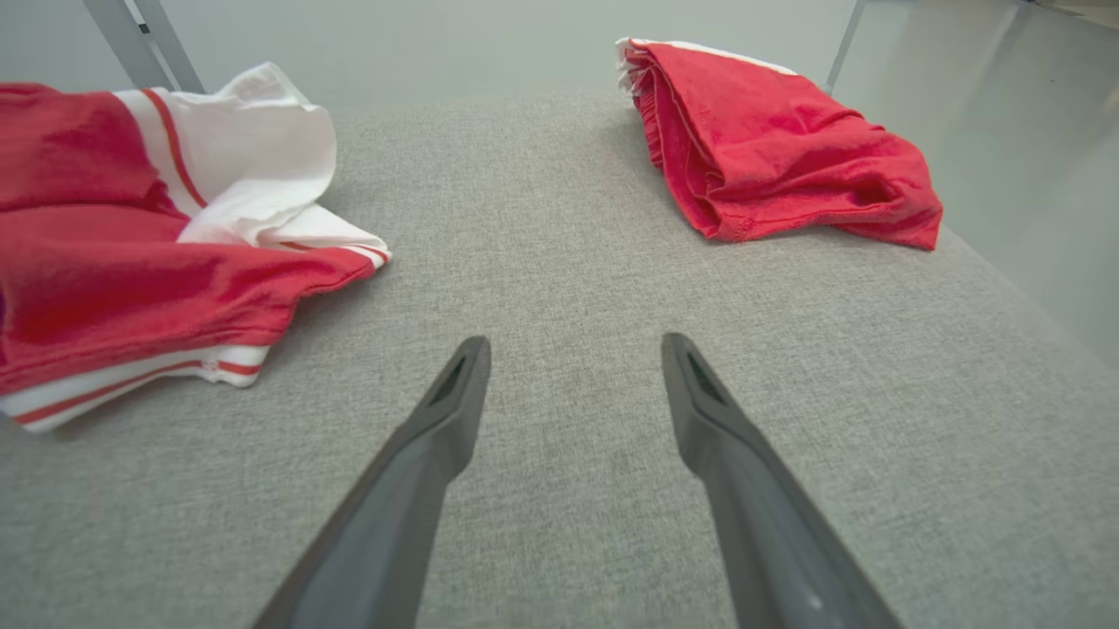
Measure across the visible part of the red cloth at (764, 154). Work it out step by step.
True size: about 14.8 cm
Edge pixels: (645, 133), (931, 185)
Size in pixels = sqrt((931 - 645)^2 + (185 - 133)^2) = 291 px
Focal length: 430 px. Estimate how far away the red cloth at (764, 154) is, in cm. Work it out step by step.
Depth = focal length * true size / size in pixels = 430 * 14.8 / 291 = 21.9 cm
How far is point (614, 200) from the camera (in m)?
0.235
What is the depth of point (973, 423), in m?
0.153
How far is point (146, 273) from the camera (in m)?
0.133
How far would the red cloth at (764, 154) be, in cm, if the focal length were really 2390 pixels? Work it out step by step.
Depth = focal length * true size / size in pixels = 2390 * 14.8 / 291 = 121.6 cm
